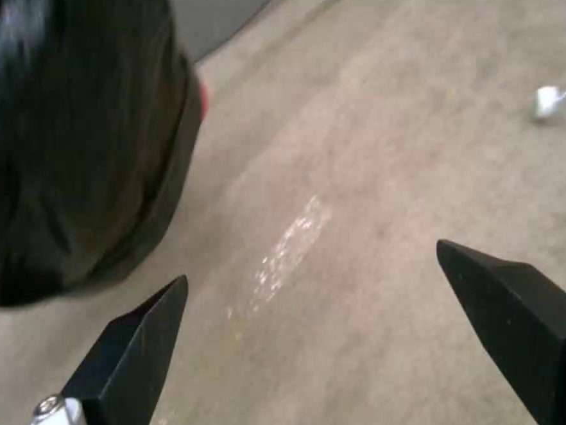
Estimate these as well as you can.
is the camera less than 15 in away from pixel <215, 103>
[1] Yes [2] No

2

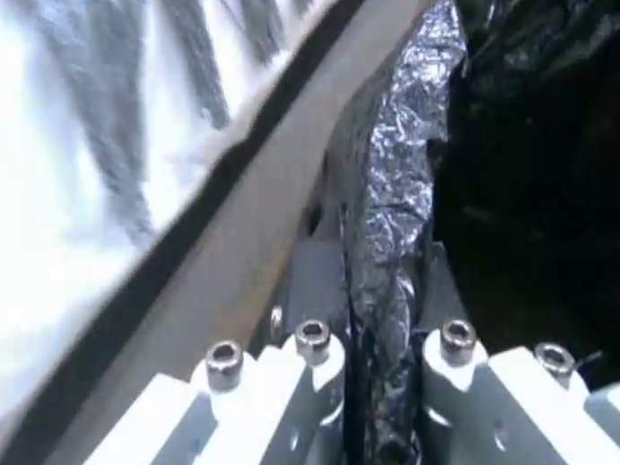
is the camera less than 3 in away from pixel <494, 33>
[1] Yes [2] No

2

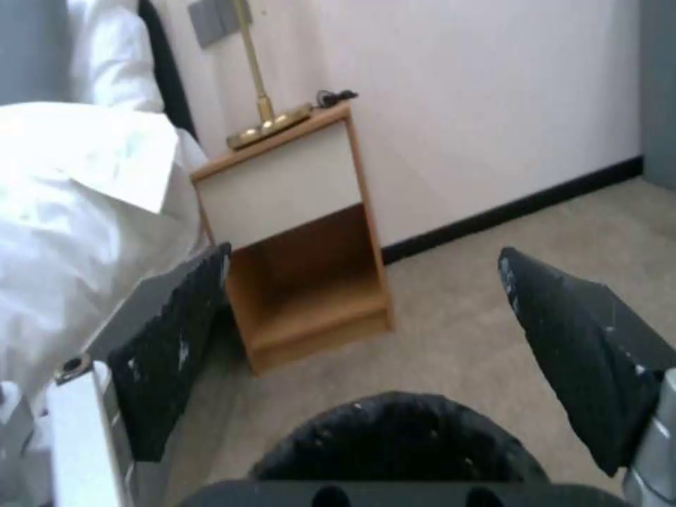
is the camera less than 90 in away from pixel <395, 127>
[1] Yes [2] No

1

